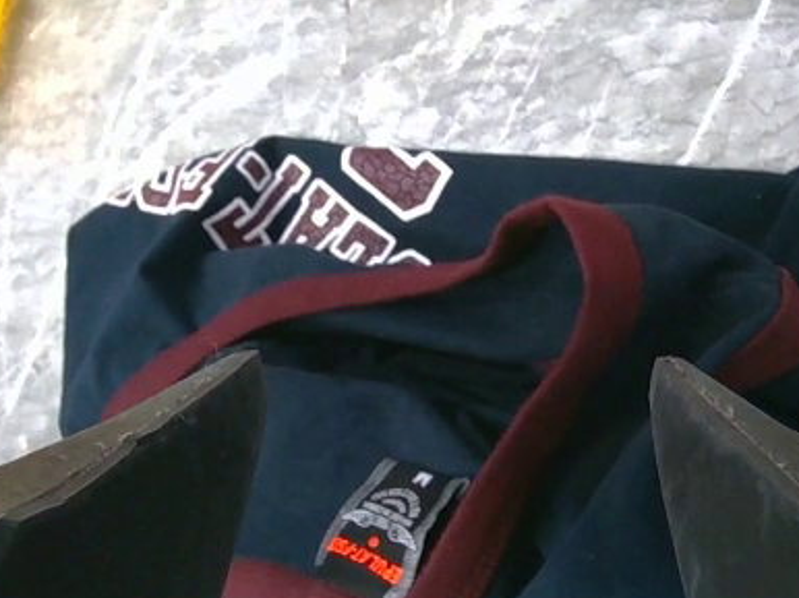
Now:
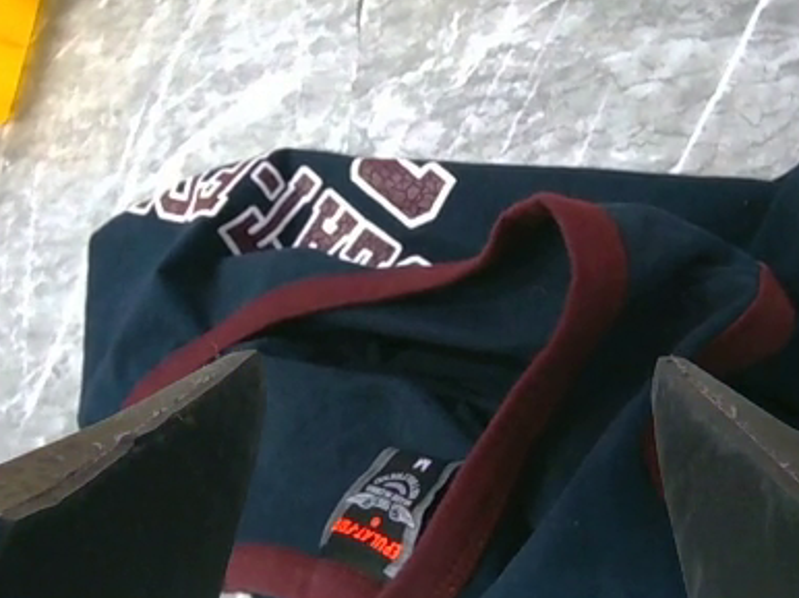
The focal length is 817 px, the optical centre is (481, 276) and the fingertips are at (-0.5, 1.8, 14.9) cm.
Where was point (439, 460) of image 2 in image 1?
[441, 475]
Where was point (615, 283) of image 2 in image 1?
[630, 292]
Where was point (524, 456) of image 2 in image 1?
[534, 476]
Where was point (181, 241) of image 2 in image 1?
[163, 235]
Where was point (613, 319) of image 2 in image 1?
[628, 332]
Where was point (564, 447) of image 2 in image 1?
[575, 467]
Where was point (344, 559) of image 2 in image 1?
[342, 582]
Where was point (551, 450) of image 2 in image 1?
[562, 469]
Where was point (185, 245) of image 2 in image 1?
[168, 240]
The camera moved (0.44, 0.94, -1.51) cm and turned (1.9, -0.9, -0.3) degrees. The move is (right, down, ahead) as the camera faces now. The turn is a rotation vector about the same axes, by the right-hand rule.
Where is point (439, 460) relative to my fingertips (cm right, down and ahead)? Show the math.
In image 1: (441, 475)
Lens distortion: small
Without the rotation = (441, 475) rotated by (-1.9, 0.9, 0.3) degrees = (452, 504)
Disparity in y = 504 - 460 = 44 px
Pixels from centre = 504 - 276 = 228 px
Depth = (focal length * move down - pixels from centre * move ahead) / disparity = (817 * 0.94 - 228 * (-1.51)) / 44 = (767.98 - (-344.28)) / 44 = 1112.26 / 44 = 25.3 cm
Right of the camera = (x - centre x) * depth / focal length = (439 - 481) * 25.3 / 817 = -1.3 cm
Down from the camera = (y - centre y) * depth / focal length = (460 - 276) * 25.3 / 817 = 5.7 cm
From the fingertips = (right, down, depth) - fingertips = (-1.3, 5.7, 25.3) - (-0.5, 1.8, 14.9) = (-0.8, 3.9, 10.4) cm
Between the fingers? no
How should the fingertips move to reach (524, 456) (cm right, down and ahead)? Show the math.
In image 1: (534, 476)
Lens distortion: small
Without the rotation = (534, 476) rotated by (-1.9, 0.9, 0.3) degrees = (546, 506)
Disparity in y = 506 - 456 = 50 px
Pixels from centre = 506 - 276 = 230 px
Depth = (focal length * move down - pixels from centre * move ahead) / disparity = (817 * 0.94 - 230 * (-1.51)) / 50 = (767.98 - (-347.3)) / 50 = 1115.28 / 50 = 22.3 cm
Right of the camera = (x - centre x) * depth / focal length = (524 - 481) * 22.3 / 817 = 1.2 cm
Down from the camera = (y - centre y) * depth / focal length = (456 - 276) * 22.3 / 817 = 4.9 cm
From the fingertips = (right, down, depth) - fingertips = (1.2, 4.9, 22.3) - (-0.5, 1.8, 14.9) = (1.7, 3.1, 7.4) cm
Between the fingers? no
